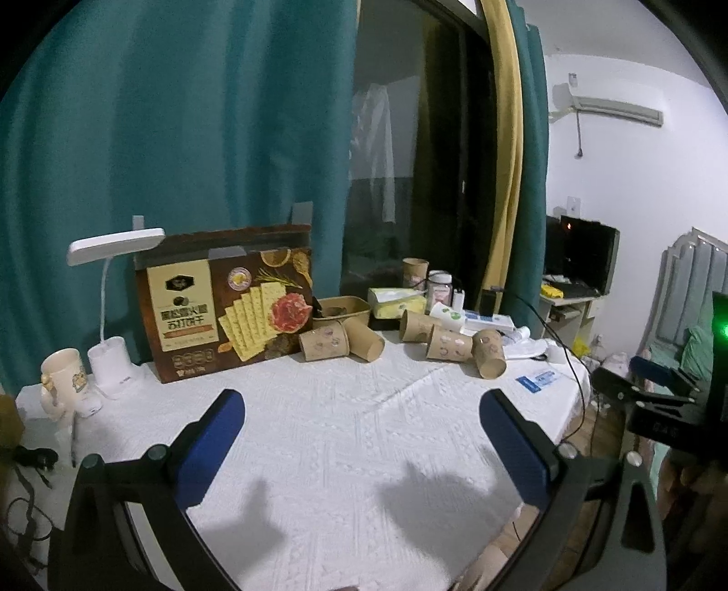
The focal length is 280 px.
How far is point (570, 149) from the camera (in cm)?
143.8
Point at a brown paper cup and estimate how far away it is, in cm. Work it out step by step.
Position in the image: (367, 345)
Edge pixels: (344, 329), (380, 354)
Span in pixels = sqrt((380 - 344)^2 + (354 - 329)^2) = 44 px
Actual span ≈ 8.8 cm
Distance from the camera = focal length * actual span / span in pixels = 280 * 8.8 / 44 = 56.0 cm
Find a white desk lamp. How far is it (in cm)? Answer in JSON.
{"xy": [127, 242], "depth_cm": 26.7}
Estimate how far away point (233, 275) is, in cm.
44.7
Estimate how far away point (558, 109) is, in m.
1.35
